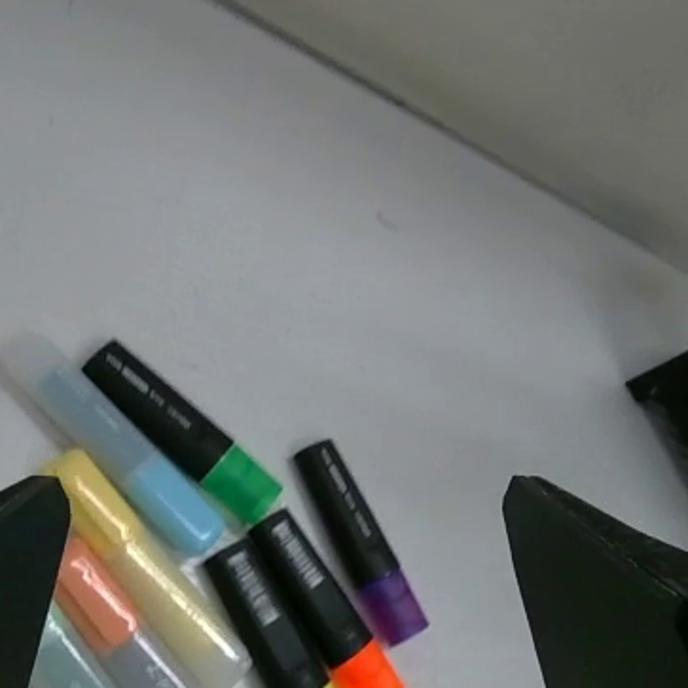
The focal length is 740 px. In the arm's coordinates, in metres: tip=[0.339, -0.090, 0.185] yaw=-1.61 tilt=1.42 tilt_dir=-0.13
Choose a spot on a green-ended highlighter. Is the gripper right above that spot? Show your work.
Green-ended highlighter: at (184, 434)
Where the gripper would land: (69, 642)
Error right in the image: about 0.036 m
Error up in the image: about 0.093 m
Image right, in the arm's axes = (cos(yaw), sin(yaw)) = (cos(-1.61), sin(-1.61)) = (-0.039, -0.999)
Image up, in the arm's axes = (-sin(yaw), cos(yaw)) = (0.999, -0.039)
Move = error right * image right + error up * image up = 0.036 * (-0.039, -0.999) + 0.093 * (0.999, -0.039) = (0.092, -0.040) m
New position = tip + move = (0.339, -0.090) + (0.092, -0.040) = (0.431, -0.130) m
Distance to move = sqrt(0.092^2 + (-0.040)^2) = 0.100 m
Lined up (within 0.02 m)? 0.100 >= 0.02, so no
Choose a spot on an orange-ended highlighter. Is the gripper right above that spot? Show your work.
Orange-ended highlighter: at (325, 618)
Where the gripper would land: (69, 642)
Error right in the image: about 0.109 m
Error up in the image: about 0.020 m
Image right, in the arm's axes = (cos(yaw), sin(yaw)) = (cos(-1.61), sin(-1.61)) = (-0.039, -0.999)
Image up, in the arm's axes = (-sin(yaw), cos(yaw)) = (0.999, -0.039)
Move = error right * image right + error up * image up = 0.109 * (-0.039, -0.999) + 0.020 * (0.999, -0.039) = (0.016, -0.110) m
New position = tip + move = (0.339, -0.090) + (0.016, -0.110) = (0.355, -0.200) m
Distance to move = sqrt(0.016^2 + (-0.110)^2) = 0.111 m
Lined up (within 0.02 m)? 0.111 >= 0.02, so no
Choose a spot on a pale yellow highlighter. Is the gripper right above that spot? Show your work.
Pale yellow highlighter: at (146, 561)
Where the gripper would land: (69, 642)
Error right in the image: about 0.026 m
Error up in the image: about 0.034 m
Image right, in the arm's axes = (cos(yaw), sin(yaw)) = (cos(-1.61), sin(-1.61)) = (-0.039, -0.999)
Image up, in the arm's axes = (-sin(yaw), cos(yaw)) = (0.999, -0.039)
Move = error right * image right + error up * image up = 0.026 * (-0.039, -0.999) + 0.034 * (0.999, -0.039) = (0.033, -0.027) m
New position = tip + move = (0.339, -0.090) + (0.033, -0.027) = (0.372, -0.117) m
Distance to move = sqrt(0.033^2 + (-0.027)^2) = 0.043 m
Lined up (within 0.02 m)? 0.043 >= 0.02, so no
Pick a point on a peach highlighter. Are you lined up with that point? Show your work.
Peach highlighter: at (126, 635)
Where the gripper would land: (69, 642)
Error right in the image: about 0.021 m
Error up in the image: about 0.004 m
Image right, in the arm's axes = (cos(yaw), sin(yaw)) = (cos(-1.61), sin(-1.61)) = (-0.039, -0.999)
Image up, in the arm's axes = (-sin(yaw), cos(yaw)) = (0.999, -0.039)
Move = error right * image right + error up * image up = 0.021 * (-0.039, -0.999) + 0.004 * (0.999, -0.039) = (0.003, -0.021) m
New position = tip + move = (0.339, -0.090) + (0.003, -0.021) = (0.342, -0.111) m
Distance to move = sqrt(0.003^2 + (-0.021)^2) = 0.021 m
Lined up (within 0.02 m)? 0.021 >= 0.02, so no
